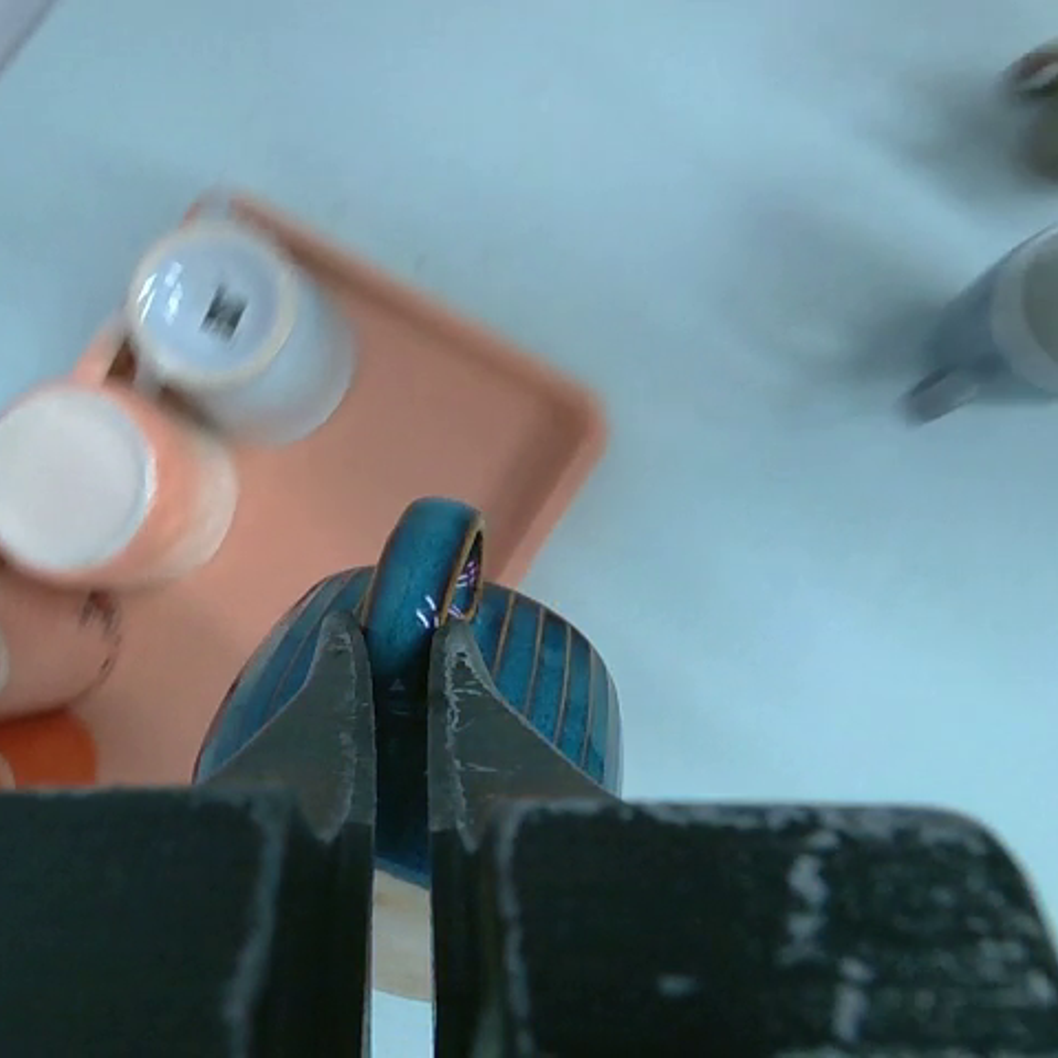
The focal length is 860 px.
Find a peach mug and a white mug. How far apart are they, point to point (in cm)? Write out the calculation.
Peach mug: pixel (106, 490), depth ~ 33.5 cm
White mug: pixel (232, 329), depth ~ 33.3 cm
Gap in the image plane ~ 7.9 cm
Depth gap = 33.5 - 33.3 = 0.2 cm
Straight-line distance = sqrt(gap in the image plane**2 + depth gap**2) = sqrt(7.9**2 + 0.2**2) = 7.9 cm
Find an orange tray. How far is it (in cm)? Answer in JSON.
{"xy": [448, 413], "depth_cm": 41.5}
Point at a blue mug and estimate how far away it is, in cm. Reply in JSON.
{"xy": [552, 677], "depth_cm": 16.4}
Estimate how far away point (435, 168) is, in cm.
43.5
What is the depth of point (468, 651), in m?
0.127
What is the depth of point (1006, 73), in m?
0.414
